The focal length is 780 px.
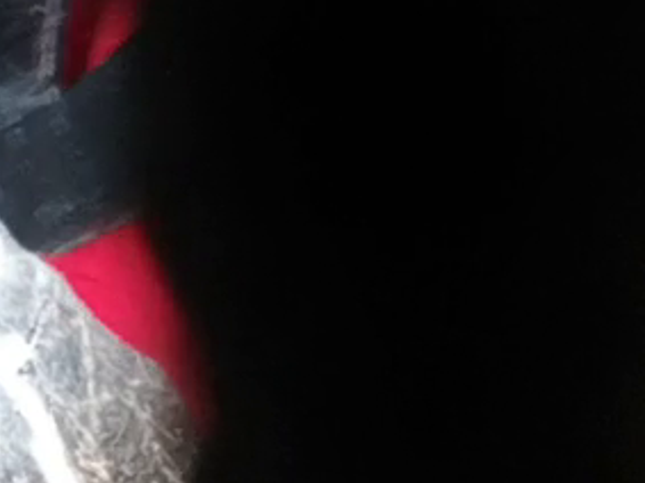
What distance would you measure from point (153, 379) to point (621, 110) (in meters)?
0.077

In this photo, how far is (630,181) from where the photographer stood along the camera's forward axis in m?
0.111

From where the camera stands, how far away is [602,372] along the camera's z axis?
0.113 metres

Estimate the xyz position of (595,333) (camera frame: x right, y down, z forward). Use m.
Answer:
(0.041, 0.014, 0.112)

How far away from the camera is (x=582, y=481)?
114 millimetres

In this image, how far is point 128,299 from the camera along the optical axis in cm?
9.7

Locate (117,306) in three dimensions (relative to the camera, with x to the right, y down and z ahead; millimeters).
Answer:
(-26, 9, 99)

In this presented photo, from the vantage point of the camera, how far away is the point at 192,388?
10.0 centimetres

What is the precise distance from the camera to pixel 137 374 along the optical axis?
0.102m

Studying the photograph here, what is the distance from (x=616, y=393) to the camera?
4.47 inches

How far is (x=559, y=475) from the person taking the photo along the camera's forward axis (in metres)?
0.113

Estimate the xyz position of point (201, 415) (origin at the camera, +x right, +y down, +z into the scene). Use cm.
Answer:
(-1.6, 2.3, 10.2)

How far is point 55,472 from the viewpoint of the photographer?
100 mm
